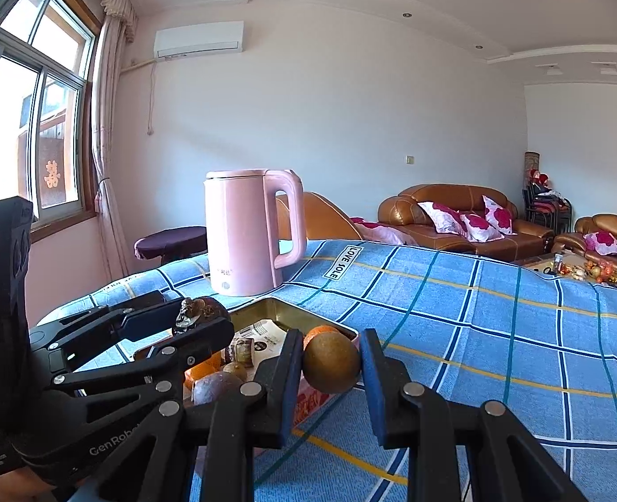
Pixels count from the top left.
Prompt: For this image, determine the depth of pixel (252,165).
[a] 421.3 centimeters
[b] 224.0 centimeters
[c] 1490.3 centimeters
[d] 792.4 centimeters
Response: b

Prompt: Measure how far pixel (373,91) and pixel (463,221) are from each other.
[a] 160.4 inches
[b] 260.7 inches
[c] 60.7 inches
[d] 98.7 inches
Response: c

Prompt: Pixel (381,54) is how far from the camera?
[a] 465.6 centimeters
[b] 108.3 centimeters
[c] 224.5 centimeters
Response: c

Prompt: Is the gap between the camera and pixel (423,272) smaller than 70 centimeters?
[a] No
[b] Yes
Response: b

